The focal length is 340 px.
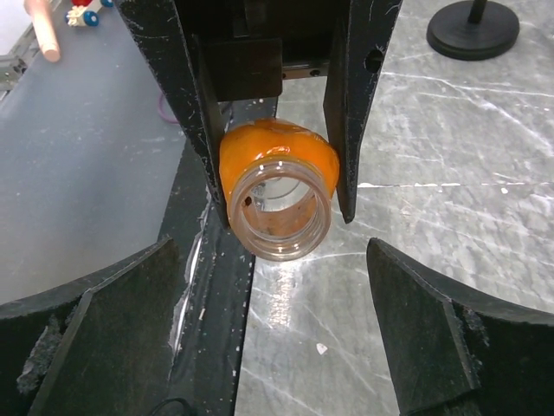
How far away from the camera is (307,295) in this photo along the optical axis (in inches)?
12.99

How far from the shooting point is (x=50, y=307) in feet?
0.25

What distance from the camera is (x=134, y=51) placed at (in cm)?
60.3

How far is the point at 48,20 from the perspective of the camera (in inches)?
26.45

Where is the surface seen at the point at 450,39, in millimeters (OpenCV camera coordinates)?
(225, -224, 454)

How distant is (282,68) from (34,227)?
1.380 ft

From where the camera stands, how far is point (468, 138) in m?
0.39

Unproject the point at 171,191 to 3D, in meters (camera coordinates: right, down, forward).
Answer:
(-0.138, -0.019, 0.421)

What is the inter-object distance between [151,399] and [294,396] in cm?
13.0

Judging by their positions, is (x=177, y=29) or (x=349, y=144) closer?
(x=177, y=29)

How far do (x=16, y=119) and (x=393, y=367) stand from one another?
27.29 inches

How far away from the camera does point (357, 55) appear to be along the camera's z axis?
0.446 feet

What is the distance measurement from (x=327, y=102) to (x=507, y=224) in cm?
25.4

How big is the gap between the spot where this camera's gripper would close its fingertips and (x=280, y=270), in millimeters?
204

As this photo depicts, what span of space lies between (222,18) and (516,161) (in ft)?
1.14

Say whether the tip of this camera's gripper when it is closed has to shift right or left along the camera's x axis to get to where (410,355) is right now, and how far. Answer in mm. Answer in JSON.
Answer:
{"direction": "right", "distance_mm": 42}

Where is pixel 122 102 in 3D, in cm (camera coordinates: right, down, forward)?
(-25.3, -16.3, 53.3)

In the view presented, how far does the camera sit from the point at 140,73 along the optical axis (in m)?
0.56

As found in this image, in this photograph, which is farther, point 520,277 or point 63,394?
point 520,277

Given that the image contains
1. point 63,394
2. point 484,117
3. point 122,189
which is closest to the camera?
point 63,394

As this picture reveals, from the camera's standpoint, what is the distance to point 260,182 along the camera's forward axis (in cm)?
12.7

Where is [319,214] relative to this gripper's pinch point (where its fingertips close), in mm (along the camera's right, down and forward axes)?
(19, -15, -22)

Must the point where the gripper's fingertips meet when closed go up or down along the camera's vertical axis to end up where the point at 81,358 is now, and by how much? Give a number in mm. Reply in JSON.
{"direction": "down", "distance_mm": 18}

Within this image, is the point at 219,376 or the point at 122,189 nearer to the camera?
the point at 219,376

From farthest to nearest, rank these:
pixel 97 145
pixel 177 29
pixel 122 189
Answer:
pixel 97 145 > pixel 122 189 > pixel 177 29

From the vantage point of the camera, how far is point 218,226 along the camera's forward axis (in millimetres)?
385

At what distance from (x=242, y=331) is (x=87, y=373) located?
0.828ft
